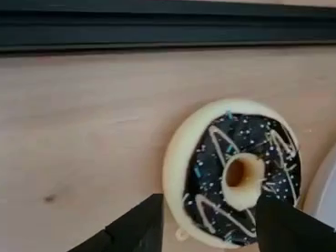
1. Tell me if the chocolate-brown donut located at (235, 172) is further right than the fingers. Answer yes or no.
Yes
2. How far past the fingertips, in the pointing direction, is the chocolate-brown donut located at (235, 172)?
Around 5.7 cm to go.
